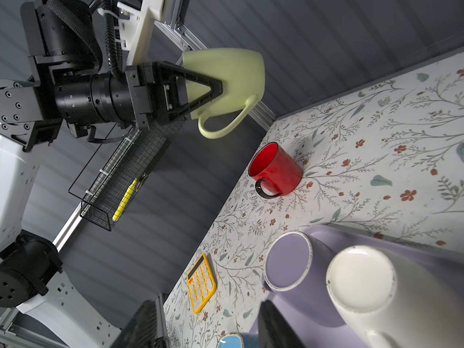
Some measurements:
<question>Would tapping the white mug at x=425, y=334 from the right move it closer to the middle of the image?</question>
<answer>yes</answer>
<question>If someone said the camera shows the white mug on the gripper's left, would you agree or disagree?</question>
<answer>disagree</answer>
